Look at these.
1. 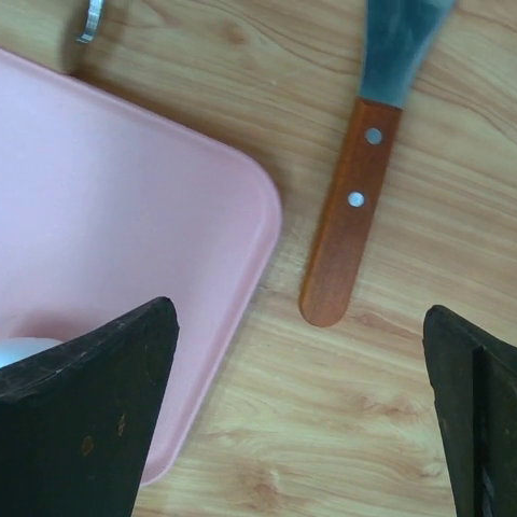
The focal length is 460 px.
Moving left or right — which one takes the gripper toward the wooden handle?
Right
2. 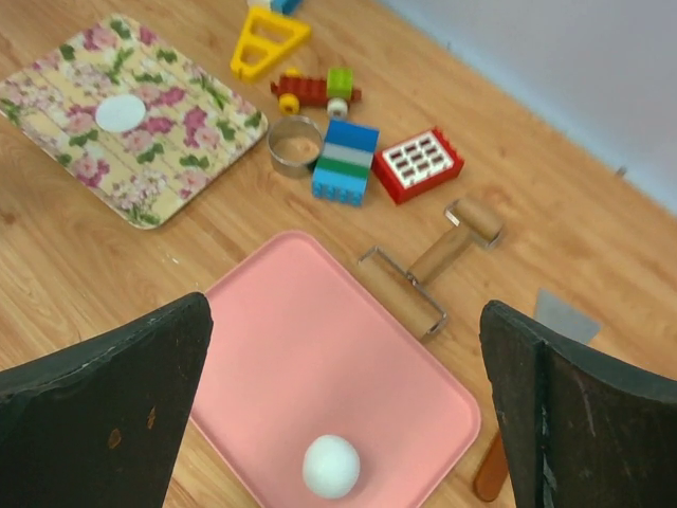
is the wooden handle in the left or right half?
Right
